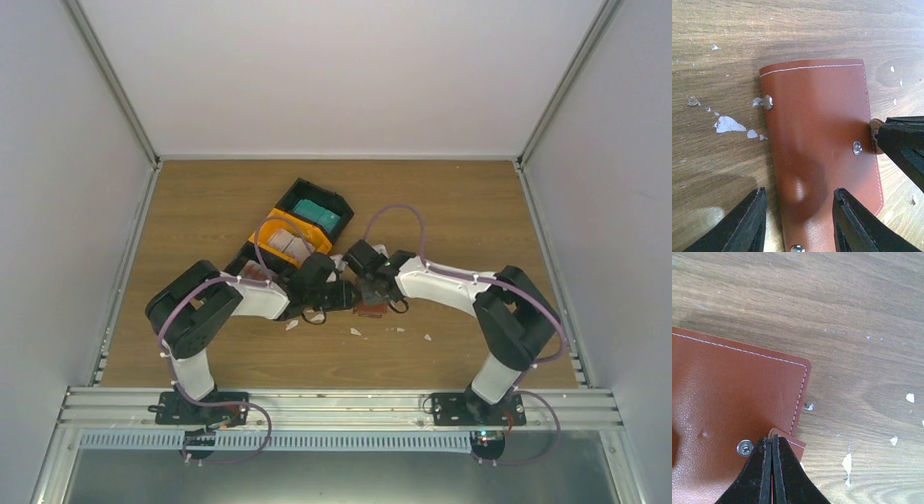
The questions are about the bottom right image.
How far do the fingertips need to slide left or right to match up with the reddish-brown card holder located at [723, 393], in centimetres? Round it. 2 cm to the left
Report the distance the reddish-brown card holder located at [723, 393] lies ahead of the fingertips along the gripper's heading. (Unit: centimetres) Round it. 1 cm
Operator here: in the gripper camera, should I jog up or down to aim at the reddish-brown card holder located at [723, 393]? up
